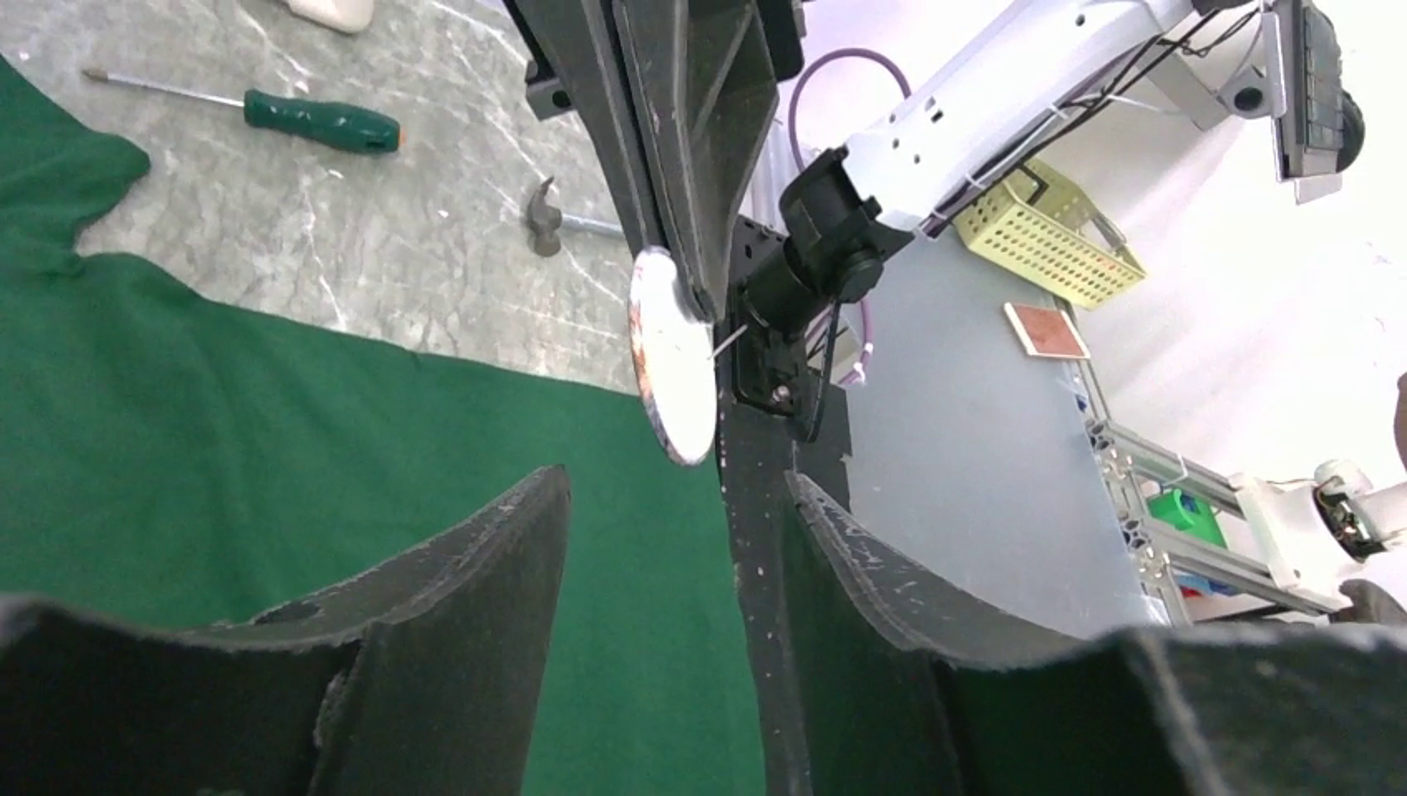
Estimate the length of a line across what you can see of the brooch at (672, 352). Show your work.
Actual size ≈ 4.3 cm
Endpoints: (663, 249), (683, 464)
Size in pixels = √((683 − 663)² + (464 − 249)²) = 216 px
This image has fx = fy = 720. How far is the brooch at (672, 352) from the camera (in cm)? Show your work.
Distance from the camera = focal length × actual size ÷ size in pixels = 720 × 4.3 ÷ 216 = 14.3 cm
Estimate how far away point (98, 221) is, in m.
0.36
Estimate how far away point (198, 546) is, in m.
0.31
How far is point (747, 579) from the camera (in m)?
0.46
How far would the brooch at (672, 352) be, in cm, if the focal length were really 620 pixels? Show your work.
Distance from the camera = focal length × actual size ÷ size in pixels = 620 × 4.3 ÷ 216 = 12.3 cm
